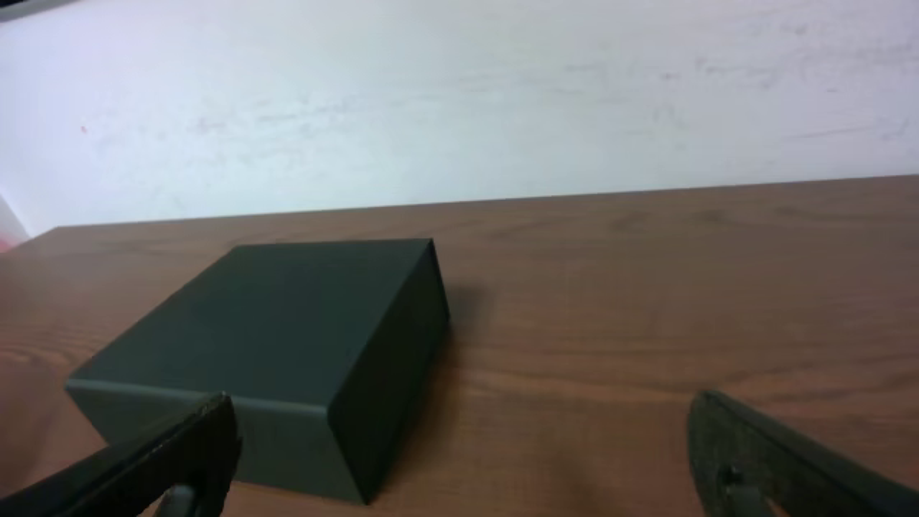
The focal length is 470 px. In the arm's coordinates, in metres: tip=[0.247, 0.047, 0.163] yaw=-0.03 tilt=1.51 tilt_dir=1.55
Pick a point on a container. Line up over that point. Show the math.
Container: at (273, 338)
Spot straight below the gripper: below the image
Offset right in the image ≈ -0.135 m
Offset up in the image ≈ 0.166 m
Image right, in the arm's axes = (cos(yaw), sin(yaw)) = (cos(-0.03), sin(-0.03)) = (1.000, -0.030)
Image up, in the arm's axes = (-sin(yaw), cos(yaw)) = (0.030, 1.000)
Move = offset right * image right + offset up * image up = -0.135 * (1.000, -0.030) + 0.166 * (0.030, 1.000) = (-0.130, 0.170) m
Target = tip + move = (0.247, 0.047) + (-0.130, 0.170) = (0.117, 0.217) m
Length of the move = sqrt((-0.130)^2 + 0.170^2) = 0.214 m
Already lined up (within 0.02 m)? 0.214 >= 0.02, so no
